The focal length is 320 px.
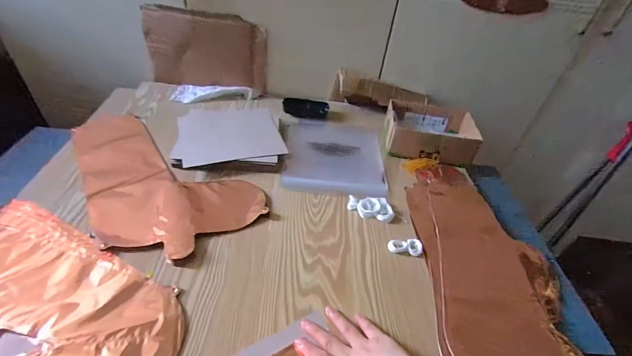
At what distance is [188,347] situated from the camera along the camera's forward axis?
1.204 feet

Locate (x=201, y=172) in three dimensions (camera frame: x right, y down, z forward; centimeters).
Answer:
(-21.4, -1.0, 59.3)

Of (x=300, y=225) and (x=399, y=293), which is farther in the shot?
(x=300, y=225)

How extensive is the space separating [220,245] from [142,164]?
0.888 ft

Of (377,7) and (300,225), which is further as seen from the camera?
(377,7)

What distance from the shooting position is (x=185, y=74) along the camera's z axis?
807 mm

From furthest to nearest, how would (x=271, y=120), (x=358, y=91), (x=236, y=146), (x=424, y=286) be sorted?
1. (x=358, y=91)
2. (x=271, y=120)
3. (x=236, y=146)
4. (x=424, y=286)

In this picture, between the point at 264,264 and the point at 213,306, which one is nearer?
the point at 213,306

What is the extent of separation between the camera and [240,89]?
2.715 ft

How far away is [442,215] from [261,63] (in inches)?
21.92

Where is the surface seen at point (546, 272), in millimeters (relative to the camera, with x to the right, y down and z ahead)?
(372, 153, 514)

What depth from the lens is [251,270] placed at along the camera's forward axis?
1.485 feet

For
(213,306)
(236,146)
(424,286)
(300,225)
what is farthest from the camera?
(236,146)

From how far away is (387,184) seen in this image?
0.613 metres

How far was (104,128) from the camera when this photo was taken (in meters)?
0.654

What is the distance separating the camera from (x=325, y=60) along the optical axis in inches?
32.81

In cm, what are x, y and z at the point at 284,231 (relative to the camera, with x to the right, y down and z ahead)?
(-5.1, 8.5, 50.9)

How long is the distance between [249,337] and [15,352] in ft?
0.811

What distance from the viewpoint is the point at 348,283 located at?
453mm

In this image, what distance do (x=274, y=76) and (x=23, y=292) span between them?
2.129 ft

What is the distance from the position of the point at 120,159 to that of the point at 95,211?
0.148 m

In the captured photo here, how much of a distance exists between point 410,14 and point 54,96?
40.95 inches

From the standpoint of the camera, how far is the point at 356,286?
451 millimetres
